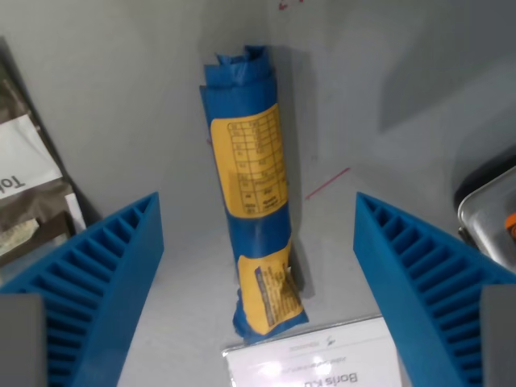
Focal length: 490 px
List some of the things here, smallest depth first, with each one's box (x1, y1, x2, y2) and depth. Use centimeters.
- blue rolled wrapper: [201, 46, 308, 343], 20.8 cm
- brown pouch: [0, 63, 85, 233], 25.8 cm
- white name badge: [223, 318, 402, 387], 30.3 cm

